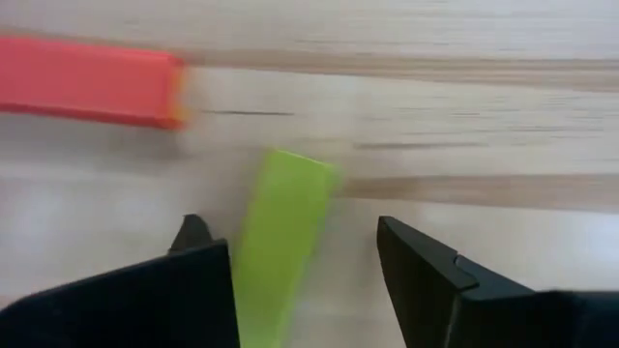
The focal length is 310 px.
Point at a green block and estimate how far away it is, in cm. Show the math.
Location: (284, 218)
Edge pixels: (240, 241), (306, 263)
Apparent size = √((306 - 240)² + (263 - 241)²) = 70 px
Physical size ≈ 2.3 cm
Distance from the camera = focal length × physical size / apparent size = 310 × 2.3 / 70 = 10.2 cm
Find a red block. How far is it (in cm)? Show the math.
Location: (91, 82)
Edge pixels: (86, 119), (94, 46)
Apparent size = √((94 - 86)² + (119 - 46)²) = 73 px
Physical size ≈ 2.3 cm
Distance from the camera = focal length × physical size / apparent size = 310 × 2.3 / 73 = 9.8 cm
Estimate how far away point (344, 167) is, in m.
0.11
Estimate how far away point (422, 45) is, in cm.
11.4
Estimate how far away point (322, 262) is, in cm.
11.5
